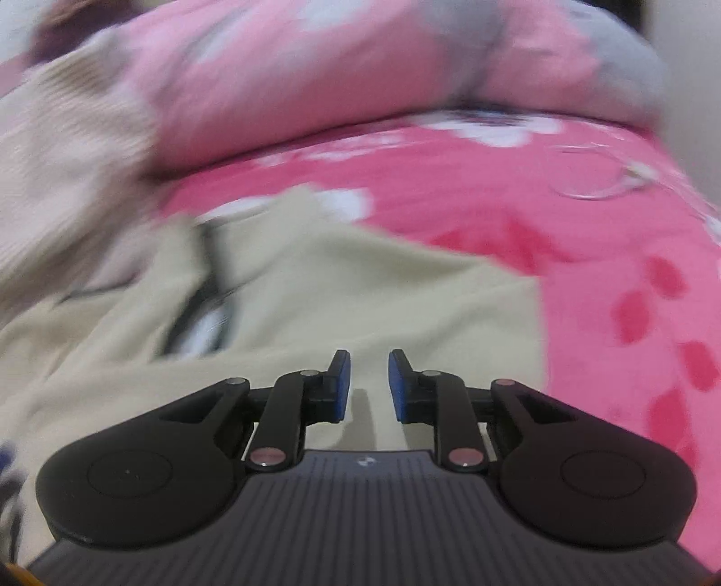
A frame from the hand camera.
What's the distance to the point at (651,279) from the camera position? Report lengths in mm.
209 millimetres

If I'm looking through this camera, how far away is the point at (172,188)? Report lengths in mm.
386 millimetres

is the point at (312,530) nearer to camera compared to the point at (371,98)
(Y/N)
Y

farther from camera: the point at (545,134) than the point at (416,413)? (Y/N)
Y

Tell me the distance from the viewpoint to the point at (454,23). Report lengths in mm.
328 millimetres

